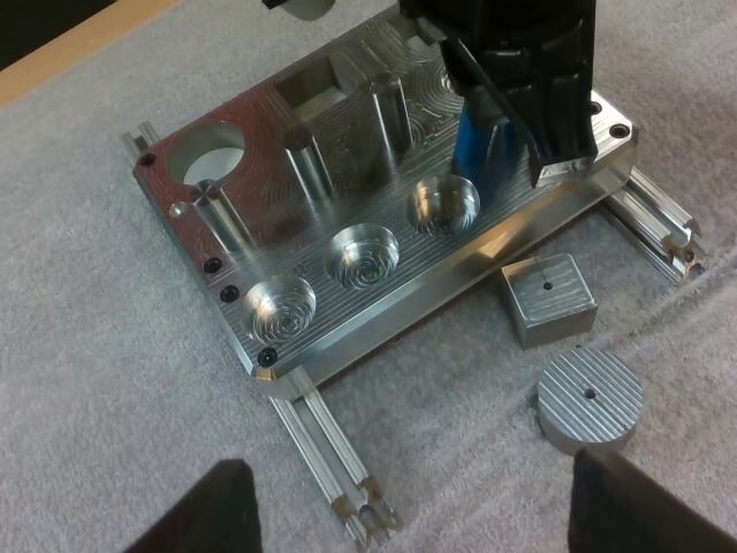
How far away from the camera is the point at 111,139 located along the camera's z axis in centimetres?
52.9

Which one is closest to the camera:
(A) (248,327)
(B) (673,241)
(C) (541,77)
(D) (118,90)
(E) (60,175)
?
(C) (541,77)

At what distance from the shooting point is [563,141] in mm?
253

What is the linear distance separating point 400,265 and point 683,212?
16.3 centimetres

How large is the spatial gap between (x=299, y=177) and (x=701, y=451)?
249mm

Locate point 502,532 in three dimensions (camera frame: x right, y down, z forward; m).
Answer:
(0.059, 0.120, 0.347)

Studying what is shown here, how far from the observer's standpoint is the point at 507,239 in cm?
37.8

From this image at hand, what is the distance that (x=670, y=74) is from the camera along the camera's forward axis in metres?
0.468

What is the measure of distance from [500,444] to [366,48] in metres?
0.256

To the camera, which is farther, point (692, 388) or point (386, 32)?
point (386, 32)

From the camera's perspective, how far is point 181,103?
53.6cm

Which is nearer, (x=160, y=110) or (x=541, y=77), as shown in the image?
(x=541, y=77)

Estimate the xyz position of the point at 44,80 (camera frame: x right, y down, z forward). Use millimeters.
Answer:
(-277, -172, 578)

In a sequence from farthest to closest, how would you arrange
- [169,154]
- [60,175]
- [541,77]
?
[60,175], [169,154], [541,77]

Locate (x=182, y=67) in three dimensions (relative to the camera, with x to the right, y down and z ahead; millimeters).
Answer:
(-158, -175, 555)

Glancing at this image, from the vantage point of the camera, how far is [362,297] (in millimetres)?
361

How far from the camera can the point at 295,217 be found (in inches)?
15.43

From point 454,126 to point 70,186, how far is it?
0.289m

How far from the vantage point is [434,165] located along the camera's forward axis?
15.47 inches

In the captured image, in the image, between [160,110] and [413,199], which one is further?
[160,110]

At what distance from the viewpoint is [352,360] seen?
14.81 inches

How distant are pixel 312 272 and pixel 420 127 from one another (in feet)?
0.360

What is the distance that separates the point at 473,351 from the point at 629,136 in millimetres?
143
